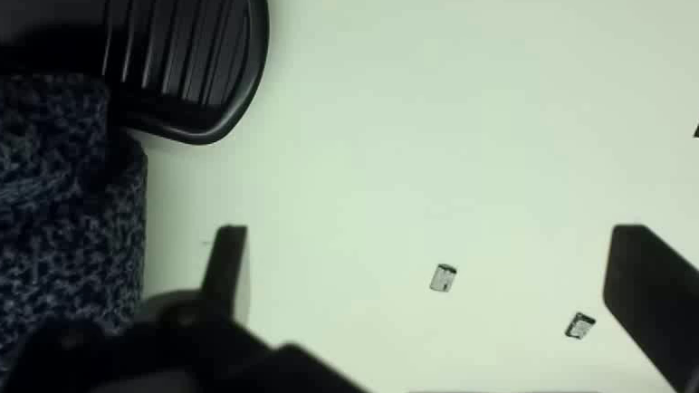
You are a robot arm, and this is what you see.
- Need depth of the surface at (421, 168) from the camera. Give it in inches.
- 22.2in
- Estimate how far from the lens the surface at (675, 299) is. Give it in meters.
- 0.136m
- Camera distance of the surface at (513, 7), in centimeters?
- 50.8cm
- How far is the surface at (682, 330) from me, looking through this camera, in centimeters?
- 13.5cm
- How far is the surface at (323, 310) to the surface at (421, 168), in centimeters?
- 16.7cm
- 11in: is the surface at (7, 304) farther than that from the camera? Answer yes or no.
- yes
